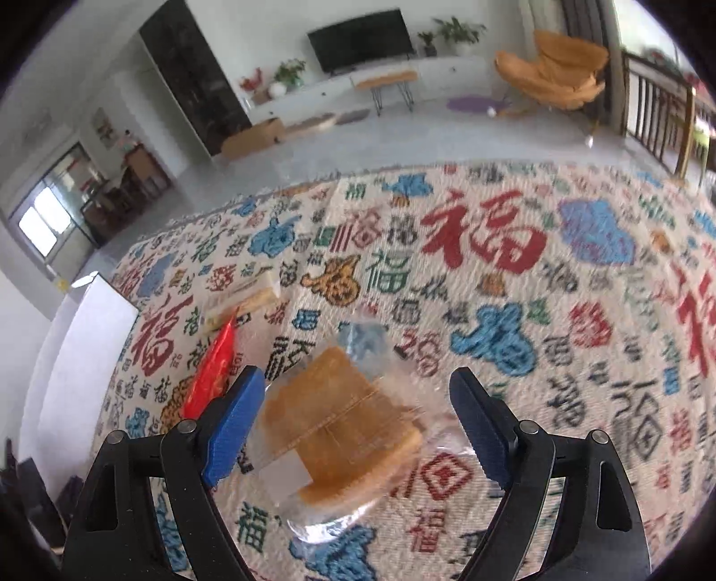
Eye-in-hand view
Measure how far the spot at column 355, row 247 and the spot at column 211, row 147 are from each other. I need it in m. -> I'd say 3.398 m.
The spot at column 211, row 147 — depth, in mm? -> Depth: 2636 mm.
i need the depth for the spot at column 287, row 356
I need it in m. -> The depth is 0.208 m.
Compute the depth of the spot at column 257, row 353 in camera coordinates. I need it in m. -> Estimated at 0.219 m.
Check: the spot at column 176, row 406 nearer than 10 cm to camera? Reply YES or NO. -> NO.
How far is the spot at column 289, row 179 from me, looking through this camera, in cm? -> Depth: 161.2 cm.
